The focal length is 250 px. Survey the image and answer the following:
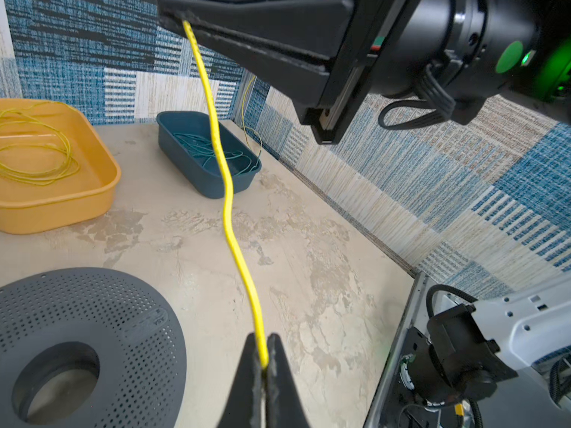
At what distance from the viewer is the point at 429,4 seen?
11.8cm

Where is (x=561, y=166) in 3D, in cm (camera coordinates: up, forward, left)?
(8.2, 49.3, -49.7)

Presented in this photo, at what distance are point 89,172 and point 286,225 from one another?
393 mm

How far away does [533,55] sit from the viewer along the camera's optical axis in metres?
0.150

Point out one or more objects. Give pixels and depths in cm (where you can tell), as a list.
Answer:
- yellow cable (227,199)
- coiled cable (27,148)
- grey perforated disc (139,292): 26.5 cm
- yellow tray (38,218): 29.9 cm

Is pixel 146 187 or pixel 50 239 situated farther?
pixel 146 187

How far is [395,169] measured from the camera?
651mm

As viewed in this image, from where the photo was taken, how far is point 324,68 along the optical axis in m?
0.116

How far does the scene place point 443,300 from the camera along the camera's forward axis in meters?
0.636

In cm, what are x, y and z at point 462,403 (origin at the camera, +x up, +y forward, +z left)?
(-28.0, 43.0, -27.8)

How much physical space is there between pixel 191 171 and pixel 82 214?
202mm

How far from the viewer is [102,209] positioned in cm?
36.6

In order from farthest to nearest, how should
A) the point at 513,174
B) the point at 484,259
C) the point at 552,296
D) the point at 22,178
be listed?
1. the point at 484,259
2. the point at 513,174
3. the point at 22,178
4. the point at 552,296

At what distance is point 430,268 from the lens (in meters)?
0.674

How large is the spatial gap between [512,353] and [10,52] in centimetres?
83.1

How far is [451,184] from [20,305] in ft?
2.407

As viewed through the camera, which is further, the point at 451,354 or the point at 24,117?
the point at 24,117

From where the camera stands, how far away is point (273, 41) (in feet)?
0.347
